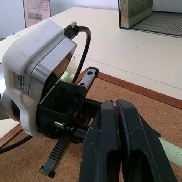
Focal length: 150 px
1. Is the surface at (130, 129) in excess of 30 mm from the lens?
yes
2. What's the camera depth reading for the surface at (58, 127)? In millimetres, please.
about 132 mm
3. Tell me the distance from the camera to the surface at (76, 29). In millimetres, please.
about 131 mm
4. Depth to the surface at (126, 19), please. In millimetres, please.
about 501 mm
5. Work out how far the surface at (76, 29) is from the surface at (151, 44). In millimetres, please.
about 351 mm
